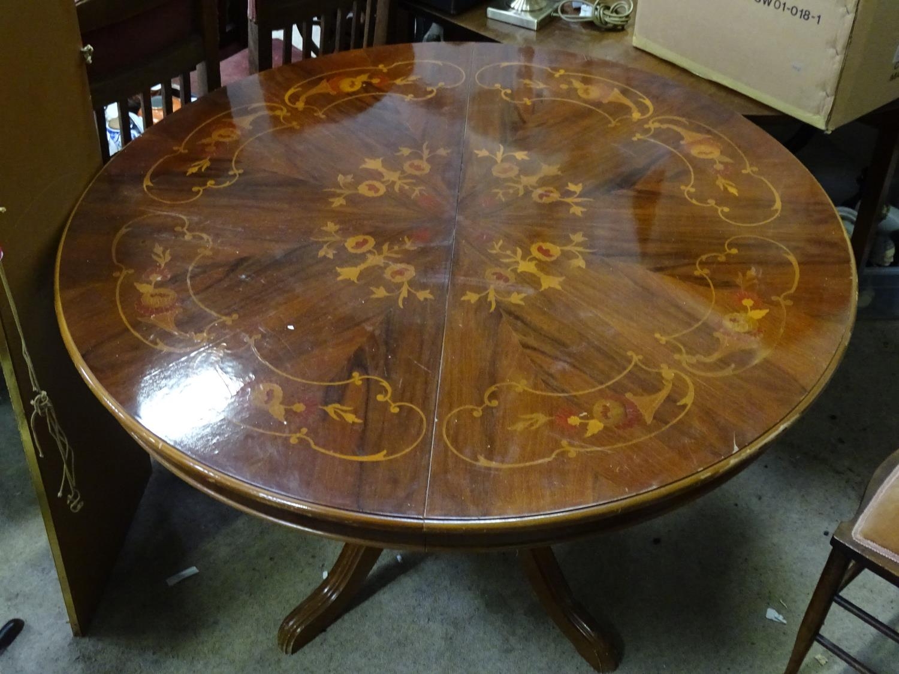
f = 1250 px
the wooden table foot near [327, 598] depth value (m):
2.2
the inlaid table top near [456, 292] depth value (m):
1.8
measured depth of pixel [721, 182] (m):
2.0
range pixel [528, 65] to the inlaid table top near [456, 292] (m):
0.7
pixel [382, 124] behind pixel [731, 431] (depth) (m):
0.5
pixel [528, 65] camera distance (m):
2.4
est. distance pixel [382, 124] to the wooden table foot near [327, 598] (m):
0.8
